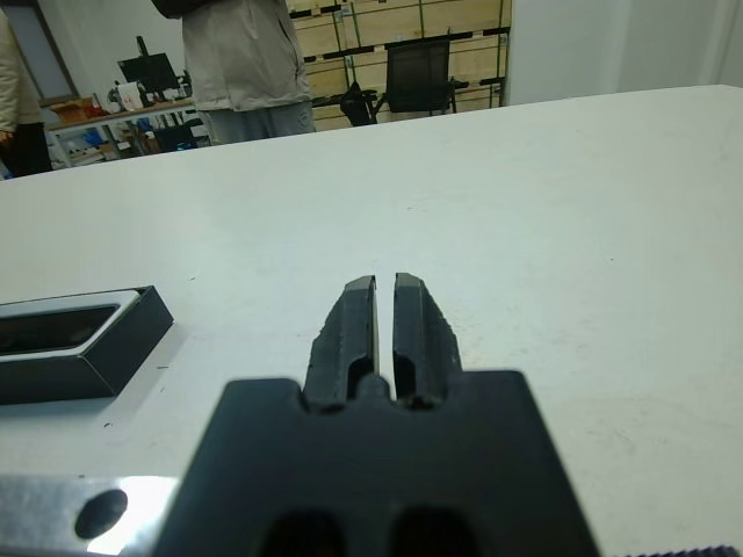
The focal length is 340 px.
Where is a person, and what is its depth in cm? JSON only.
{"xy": [238, 58], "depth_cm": 113.2}
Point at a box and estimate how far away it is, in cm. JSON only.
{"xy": [83, 341], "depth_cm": 13.2}
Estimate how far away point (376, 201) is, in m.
0.28
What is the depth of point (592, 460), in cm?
9.1
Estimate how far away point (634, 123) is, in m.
0.39
